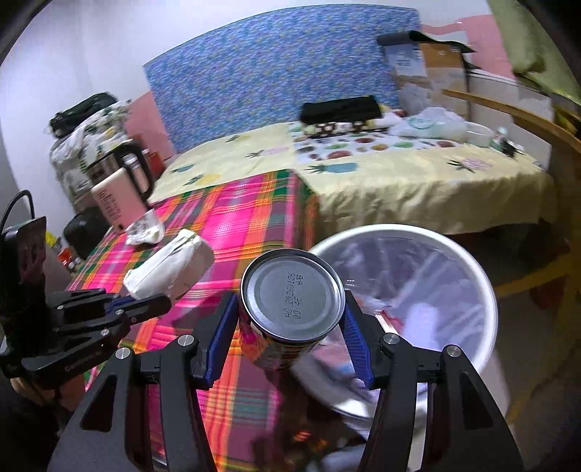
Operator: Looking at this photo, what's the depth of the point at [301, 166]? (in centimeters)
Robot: 73.4 centimeters
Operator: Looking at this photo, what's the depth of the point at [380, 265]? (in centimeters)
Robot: 31.1 centimeters
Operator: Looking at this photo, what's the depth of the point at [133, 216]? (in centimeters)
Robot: 50.1 centimeters
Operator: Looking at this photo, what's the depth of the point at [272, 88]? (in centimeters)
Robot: 116.7 centimeters
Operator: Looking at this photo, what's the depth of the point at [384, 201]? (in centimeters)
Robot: 54.6 centimeters
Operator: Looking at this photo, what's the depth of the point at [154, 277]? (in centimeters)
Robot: 16.9 centimeters
